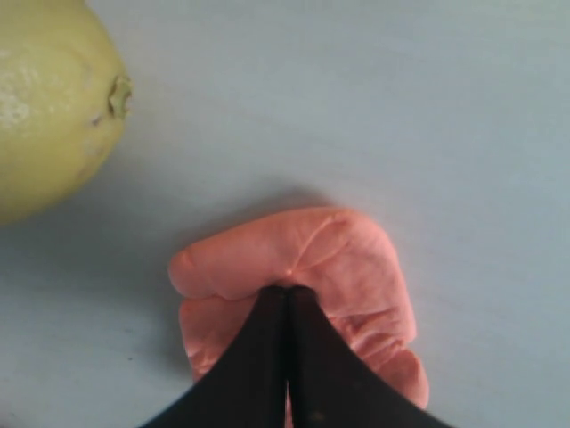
Question: I want the depth gap: how far behind point (59, 92) is point (380, 148)? No need to be exact.
Answer: 1 inch.

